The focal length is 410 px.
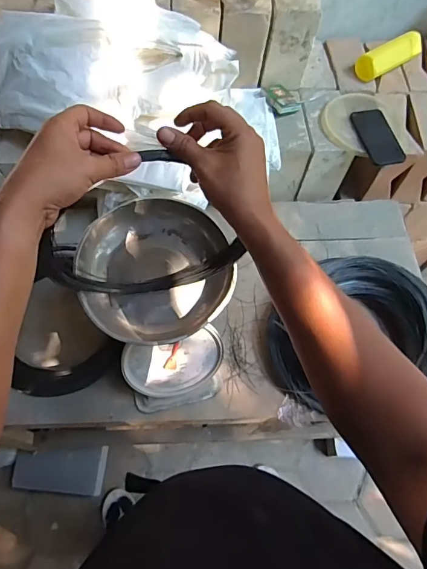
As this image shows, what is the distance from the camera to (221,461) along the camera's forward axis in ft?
4.790

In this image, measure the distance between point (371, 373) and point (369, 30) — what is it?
1.137 m

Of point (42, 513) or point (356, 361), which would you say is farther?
point (42, 513)

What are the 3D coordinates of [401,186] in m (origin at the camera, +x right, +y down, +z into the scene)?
(0.482, -0.256, 1.085)

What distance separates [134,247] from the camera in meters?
0.694

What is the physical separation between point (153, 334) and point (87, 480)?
95.6 cm

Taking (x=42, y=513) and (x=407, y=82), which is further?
(x=42, y=513)

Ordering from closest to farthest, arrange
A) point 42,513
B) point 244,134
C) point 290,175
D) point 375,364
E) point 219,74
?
1. point 375,364
2. point 244,134
3. point 219,74
4. point 290,175
5. point 42,513

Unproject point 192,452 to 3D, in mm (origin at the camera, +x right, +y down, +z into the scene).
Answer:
(-76, 580, 1474)

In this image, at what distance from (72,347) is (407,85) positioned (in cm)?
105.0

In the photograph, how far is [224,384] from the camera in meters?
0.856

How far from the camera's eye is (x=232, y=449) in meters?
1.479

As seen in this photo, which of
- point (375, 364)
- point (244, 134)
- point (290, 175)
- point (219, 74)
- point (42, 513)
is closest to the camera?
point (375, 364)

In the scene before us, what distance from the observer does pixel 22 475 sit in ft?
4.286

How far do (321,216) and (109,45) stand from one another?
23.81 inches

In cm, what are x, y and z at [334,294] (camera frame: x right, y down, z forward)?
(10.9, 0.9, 38.3)

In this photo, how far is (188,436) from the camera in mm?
1227

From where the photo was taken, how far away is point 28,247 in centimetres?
35.6

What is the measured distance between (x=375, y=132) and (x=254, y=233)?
70.5 cm

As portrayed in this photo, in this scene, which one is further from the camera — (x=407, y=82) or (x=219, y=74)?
(x=407, y=82)

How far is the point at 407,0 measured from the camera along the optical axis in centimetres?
108.3

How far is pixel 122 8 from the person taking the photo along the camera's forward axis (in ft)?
2.673

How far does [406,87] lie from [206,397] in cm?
91.8
